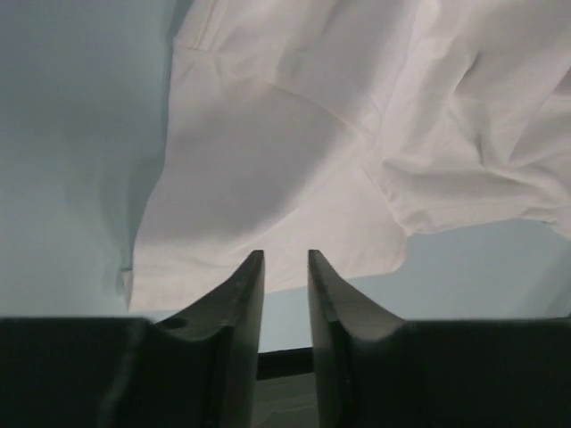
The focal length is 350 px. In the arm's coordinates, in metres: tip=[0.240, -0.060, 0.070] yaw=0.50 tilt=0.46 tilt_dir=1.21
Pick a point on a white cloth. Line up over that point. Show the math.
White cloth: pixel (342, 128)
Going straight down, the gripper lands at: (264, 222)
Gap right in the picture ~ 0.039 m
Gap up in the picture ~ 0.044 m
Picture right, in the arm's axes = (cos(yaw), sin(yaw)) = (cos(0.50), sin(0.50)) = (0.878, 0.479)
Picture up, in the arm's axes = (-sin(yaw), cos(yaw)) = (-0.479, 0.878)
Move = gap right * picture right + gap up * picture up = 0.039 * (0.878, 0.479) + 0.044 * (-0.479, 0.878) = (0.013, 0.057) m
New position = tip + move = (0.240, -0.060) + (0.013, 0.057) = (0.253, -0.003) m
Length of the move = sqrt(0.013**2 + 0.057**2) = 0.058 m
Lined up before the move (within 0.02 m)? 0.058 >= 0.02, so no
